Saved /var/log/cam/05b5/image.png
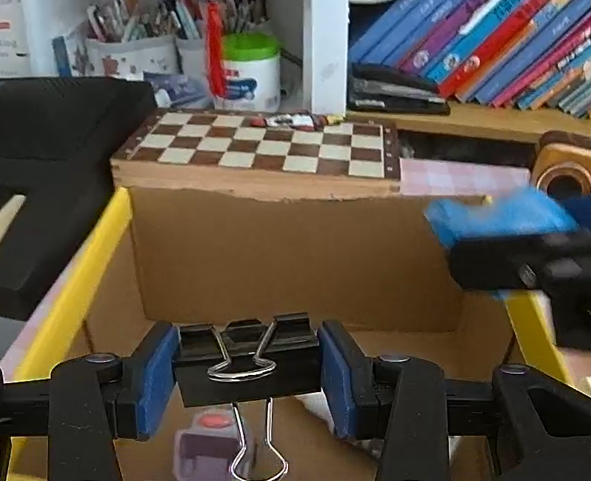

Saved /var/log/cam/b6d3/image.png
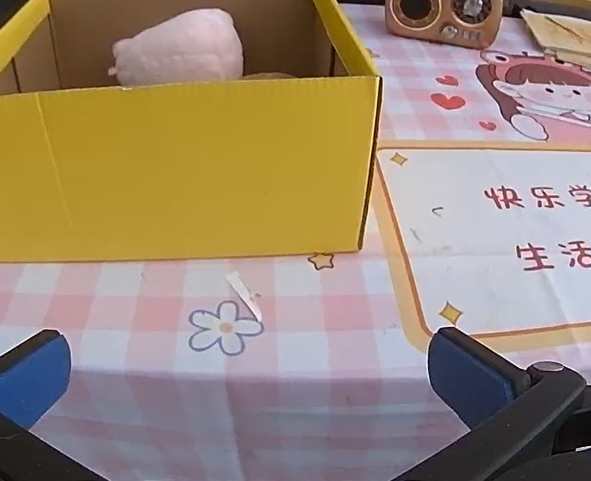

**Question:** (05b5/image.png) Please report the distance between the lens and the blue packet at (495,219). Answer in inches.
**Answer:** That's 6.8 inches.

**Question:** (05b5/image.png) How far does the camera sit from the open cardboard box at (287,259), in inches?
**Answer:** 14.3 inches.

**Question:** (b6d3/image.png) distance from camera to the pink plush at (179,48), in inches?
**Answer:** Its depth is about 14.6 inches.

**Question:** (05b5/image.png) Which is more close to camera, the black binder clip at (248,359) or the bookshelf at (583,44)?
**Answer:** The closer one is the black binder clip.

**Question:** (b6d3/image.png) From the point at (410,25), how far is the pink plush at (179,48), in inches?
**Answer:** About 13.0 inches.

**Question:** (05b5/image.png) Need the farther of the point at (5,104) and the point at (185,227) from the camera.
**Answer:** The point at (5,104) is the more distant one.

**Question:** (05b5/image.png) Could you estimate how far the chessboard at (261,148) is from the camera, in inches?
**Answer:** Depth: 21.4 inches.

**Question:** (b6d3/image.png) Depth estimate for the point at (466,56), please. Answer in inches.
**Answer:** Around 22.9 inches.

